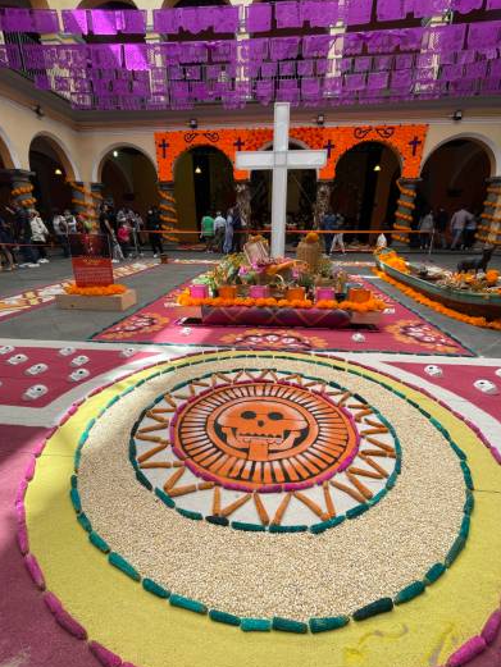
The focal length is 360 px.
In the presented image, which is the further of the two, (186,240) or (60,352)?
(186,240)

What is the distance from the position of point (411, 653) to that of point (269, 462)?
1024 millimetres

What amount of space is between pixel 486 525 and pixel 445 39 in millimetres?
13208

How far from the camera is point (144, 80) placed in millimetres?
12291

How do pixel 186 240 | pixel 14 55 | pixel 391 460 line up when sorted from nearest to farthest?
pixel 391 460 → pixel 14 55 → pixel 186 240

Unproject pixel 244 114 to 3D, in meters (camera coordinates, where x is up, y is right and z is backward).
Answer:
(7.77, -0.24, -13.01)

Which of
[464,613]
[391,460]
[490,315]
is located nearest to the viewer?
[464,613]

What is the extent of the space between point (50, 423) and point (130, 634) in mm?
1680

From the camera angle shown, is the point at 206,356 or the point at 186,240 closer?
the point at 206,356

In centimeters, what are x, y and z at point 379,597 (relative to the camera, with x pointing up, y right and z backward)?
(-101, 49, -133)

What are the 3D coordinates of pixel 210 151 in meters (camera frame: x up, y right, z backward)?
(8.53, -1.89, -17.10)

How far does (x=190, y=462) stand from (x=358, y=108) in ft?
46.2

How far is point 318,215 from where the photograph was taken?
1360cm

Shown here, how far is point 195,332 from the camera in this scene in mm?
4482

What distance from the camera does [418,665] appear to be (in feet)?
3.72

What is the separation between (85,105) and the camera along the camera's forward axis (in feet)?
42.9

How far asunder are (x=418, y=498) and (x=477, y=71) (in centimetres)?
1382

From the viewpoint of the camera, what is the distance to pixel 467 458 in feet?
6.97

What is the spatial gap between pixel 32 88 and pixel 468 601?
47.5ft

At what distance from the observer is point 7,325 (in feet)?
15.2

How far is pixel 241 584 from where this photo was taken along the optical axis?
1367 mm

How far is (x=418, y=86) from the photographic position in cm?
1256

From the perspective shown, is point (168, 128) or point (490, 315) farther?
point (168, 128)
